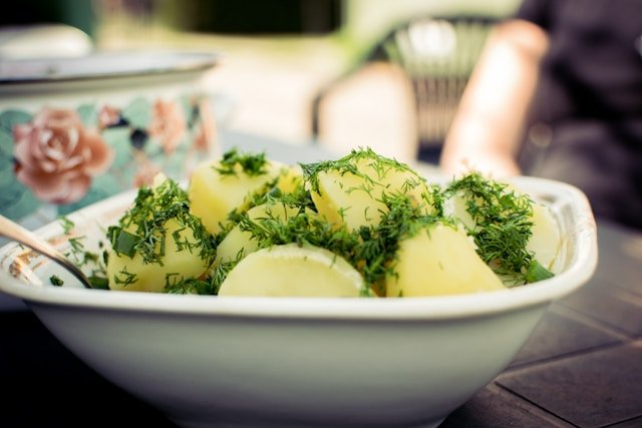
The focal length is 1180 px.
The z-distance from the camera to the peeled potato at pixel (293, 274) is 45 cm.
